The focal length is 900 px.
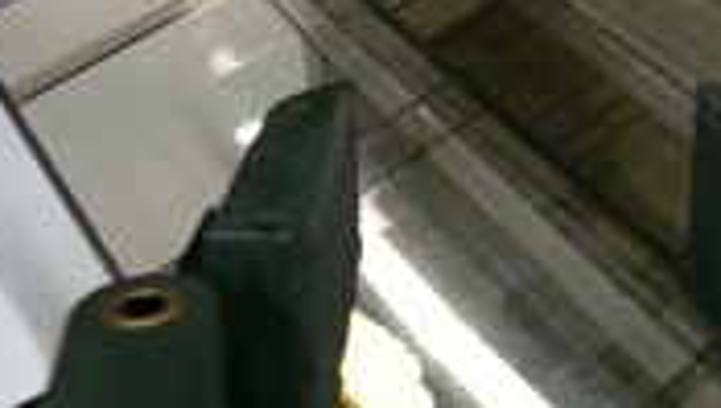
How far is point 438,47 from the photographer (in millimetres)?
203

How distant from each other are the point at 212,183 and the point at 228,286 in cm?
20.8

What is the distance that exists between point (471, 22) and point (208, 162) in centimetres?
12.2

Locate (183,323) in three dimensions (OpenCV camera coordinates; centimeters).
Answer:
(-1.3, 0.8, 6.7)

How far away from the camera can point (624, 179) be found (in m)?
0.173

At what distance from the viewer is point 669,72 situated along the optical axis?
158 millimetres

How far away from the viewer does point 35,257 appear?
0.882ft

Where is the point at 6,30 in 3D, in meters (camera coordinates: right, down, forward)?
(-0.075, -0.037, 0.196)

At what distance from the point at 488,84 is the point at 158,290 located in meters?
0.135

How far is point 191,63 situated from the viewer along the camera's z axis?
310mm

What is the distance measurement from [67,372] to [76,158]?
23.8cm

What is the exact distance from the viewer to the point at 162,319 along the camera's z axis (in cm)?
6.8

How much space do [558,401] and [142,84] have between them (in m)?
0.173

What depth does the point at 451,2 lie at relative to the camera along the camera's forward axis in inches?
7.47

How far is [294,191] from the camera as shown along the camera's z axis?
0.081 m

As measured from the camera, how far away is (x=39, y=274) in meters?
0.266

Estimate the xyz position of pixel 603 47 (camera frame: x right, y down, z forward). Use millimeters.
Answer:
(45, -29, 162)
